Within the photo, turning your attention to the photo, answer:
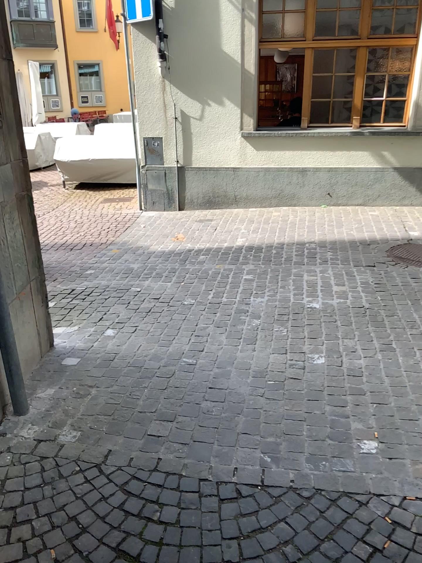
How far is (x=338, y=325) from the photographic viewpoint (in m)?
3.44

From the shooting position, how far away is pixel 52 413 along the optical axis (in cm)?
245

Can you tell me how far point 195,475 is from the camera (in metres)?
2.06

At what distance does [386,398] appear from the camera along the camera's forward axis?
2.54 m

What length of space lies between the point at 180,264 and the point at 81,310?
1.35m

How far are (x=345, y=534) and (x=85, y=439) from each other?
1.23 metres

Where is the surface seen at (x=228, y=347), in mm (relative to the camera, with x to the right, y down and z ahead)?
(126, 492, 3188)

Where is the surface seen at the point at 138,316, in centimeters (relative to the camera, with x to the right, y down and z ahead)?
(-56, 33, 368)

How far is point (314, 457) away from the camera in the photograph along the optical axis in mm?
2152

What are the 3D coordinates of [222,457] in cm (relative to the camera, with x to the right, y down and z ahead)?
(6, 85, 217)

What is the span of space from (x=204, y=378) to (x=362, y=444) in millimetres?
987

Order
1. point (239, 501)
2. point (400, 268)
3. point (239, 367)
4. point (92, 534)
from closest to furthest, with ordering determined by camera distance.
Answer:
point (92, 534) → point (239, 501) → point (239, 367) → point (400, 268)

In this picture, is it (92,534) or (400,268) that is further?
(400,268)

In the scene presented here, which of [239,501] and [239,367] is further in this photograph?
[239,367]

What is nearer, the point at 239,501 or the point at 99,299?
the point at 239,501

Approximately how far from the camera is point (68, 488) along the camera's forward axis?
6.47 feet

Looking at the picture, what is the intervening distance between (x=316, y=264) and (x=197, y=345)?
202 centimetres

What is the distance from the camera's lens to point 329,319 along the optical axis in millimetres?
3557

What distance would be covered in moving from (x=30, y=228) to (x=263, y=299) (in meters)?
1.94

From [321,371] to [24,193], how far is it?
2119 millimetres

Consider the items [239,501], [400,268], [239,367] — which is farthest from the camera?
[400,268]

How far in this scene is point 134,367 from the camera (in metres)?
2.94

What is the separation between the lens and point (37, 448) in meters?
2.19
